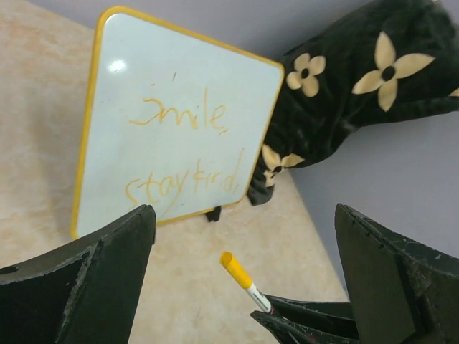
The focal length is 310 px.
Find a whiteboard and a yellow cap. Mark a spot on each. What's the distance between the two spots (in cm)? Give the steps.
Whiteboard: at (183, 91), depth ~ 40.3 cm
Yellow cap: at (228, 261), depth ~ 25.4 cm
Gap in the image plane ~ 19.0 cm
Depth gap = 40.3 - 25.4 = 14.9 cm
Straight-line distance = sqrt(gap in the image plane**2 + depth gap**2) = sqrt(19.0**2 + 14.9**2) = 24.1 cm
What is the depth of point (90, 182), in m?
0.353
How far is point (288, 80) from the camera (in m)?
0.749
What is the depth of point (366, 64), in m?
0.675
